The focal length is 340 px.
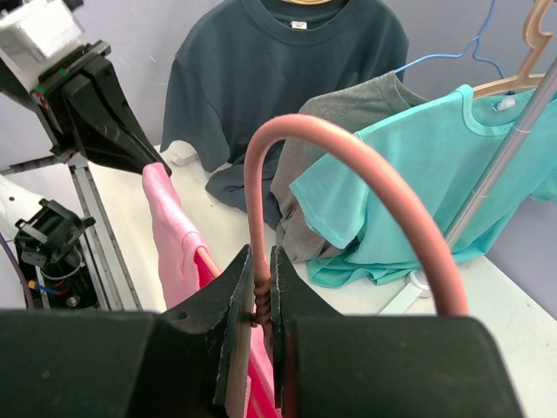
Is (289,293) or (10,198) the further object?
(10,198)

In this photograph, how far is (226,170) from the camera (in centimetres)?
76.6

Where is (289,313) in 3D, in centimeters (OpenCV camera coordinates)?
(0.2, 2.2, 7.6)

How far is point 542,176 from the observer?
56.2 centimetres

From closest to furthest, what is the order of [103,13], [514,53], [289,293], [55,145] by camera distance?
[289,293]
[55,145]
[514,53]
[103,13]

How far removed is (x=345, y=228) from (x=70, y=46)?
1.243 feet

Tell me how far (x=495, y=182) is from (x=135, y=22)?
725 millimetres

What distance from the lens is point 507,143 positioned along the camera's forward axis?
0.45m

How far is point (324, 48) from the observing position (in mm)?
617

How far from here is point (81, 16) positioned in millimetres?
628

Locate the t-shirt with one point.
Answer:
(170, 226)

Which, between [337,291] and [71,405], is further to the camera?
[337,291]

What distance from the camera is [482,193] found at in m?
0.51

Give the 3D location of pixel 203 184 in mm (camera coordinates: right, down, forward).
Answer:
(-178, -71, 805)

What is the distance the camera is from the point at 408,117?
1.310 ft

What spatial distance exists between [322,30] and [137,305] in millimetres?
580

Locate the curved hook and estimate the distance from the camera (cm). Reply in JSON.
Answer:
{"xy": [358, 155], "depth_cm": 6.3}

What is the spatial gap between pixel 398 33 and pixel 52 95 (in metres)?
0.59

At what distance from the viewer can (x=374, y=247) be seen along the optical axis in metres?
0.57
